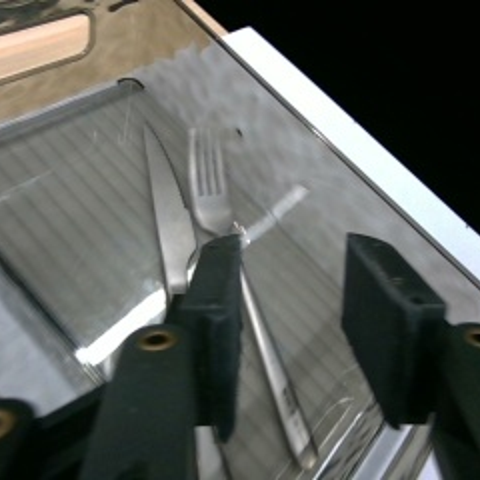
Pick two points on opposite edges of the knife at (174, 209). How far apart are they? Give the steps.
Actual span: about 1.9 cm
Edges: (155, 213), (187, 208)
Apparent span = sqrt((187 - 155)^2 + (213 - 208)^2) = 32 px
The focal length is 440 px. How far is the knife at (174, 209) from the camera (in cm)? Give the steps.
Depth = focal length * actual span / apparent span = 440 * 1.9 / 32 = 26.1 cm
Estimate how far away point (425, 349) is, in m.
0.075
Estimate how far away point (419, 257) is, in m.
0.220
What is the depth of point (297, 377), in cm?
23.4
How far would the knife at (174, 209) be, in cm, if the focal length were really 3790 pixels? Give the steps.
Depth = focal length * actual span / apparent span = 3790 * 1.9 / 32 = 225.0 cm
